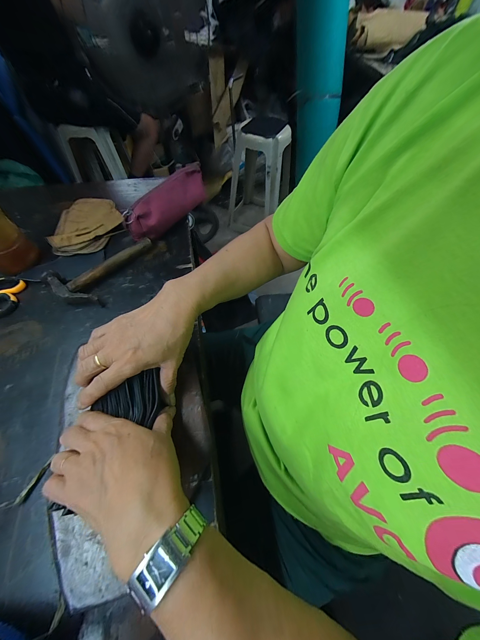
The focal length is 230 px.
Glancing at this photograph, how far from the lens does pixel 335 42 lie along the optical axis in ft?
3.68

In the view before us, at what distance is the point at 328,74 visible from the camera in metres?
1.16

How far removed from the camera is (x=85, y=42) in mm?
1381

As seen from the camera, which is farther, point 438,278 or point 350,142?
point 350,142

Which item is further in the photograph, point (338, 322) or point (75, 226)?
point (75, 226)

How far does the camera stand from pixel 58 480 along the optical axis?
0.646 feet

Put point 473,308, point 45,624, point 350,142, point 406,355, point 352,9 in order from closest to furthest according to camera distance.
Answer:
point 473,308
point 406,355
point 350,142
point 45,624
point 352,9

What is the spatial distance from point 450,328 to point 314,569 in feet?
1.19

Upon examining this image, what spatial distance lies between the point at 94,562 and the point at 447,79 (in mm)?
461

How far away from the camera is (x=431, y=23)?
102.9 centimetres

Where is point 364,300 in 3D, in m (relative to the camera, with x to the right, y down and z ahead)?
(0.094, -0.015, 0.174)

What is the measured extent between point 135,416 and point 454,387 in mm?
278

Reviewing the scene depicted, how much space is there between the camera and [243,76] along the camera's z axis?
1.25m

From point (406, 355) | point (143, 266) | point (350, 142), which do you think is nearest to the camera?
point (406, 355)

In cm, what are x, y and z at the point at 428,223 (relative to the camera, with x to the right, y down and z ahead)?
(11.4, -5.8, 13.9)

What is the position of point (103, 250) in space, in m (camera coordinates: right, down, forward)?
(-0.276, -0.140, 0.465)

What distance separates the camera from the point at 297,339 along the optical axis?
22.8 cm

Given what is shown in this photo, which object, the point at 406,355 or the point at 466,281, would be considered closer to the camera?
the point at 466,281

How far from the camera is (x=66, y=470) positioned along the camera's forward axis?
0.20 meters

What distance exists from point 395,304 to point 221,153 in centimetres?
186.7

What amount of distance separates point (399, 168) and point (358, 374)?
152 millimetres

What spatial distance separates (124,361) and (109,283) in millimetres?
237

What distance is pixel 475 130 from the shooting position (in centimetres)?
12.5
